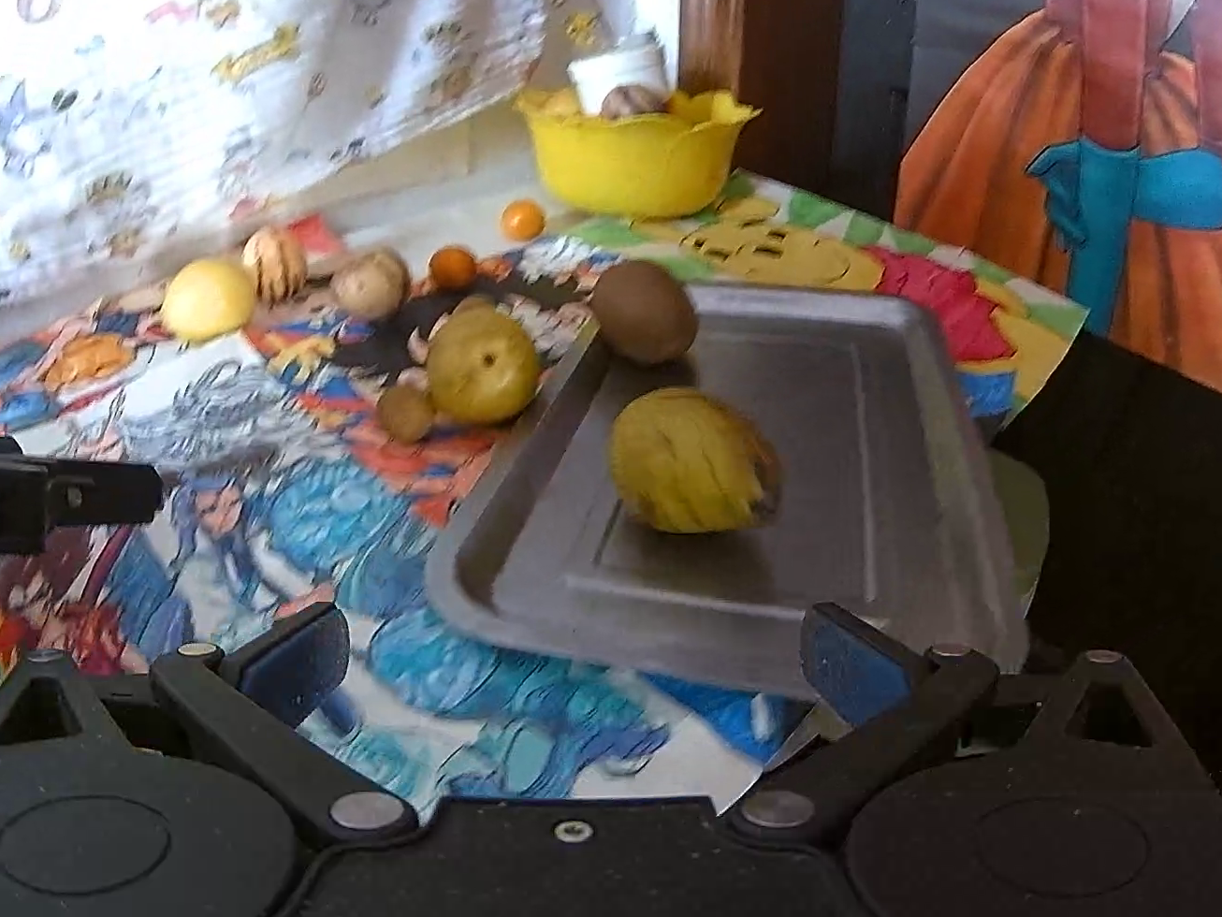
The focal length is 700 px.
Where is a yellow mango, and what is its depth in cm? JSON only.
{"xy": [693, 462], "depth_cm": 22.5}
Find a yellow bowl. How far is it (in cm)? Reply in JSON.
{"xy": [628, 161], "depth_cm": 51.6}
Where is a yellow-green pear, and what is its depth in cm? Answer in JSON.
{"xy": [485, 367], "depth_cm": 29.4}
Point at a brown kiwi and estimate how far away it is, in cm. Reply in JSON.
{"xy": [647, 312], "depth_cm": 35.2}
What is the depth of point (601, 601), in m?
0.237
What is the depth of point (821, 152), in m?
0.782
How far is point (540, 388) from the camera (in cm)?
33.4
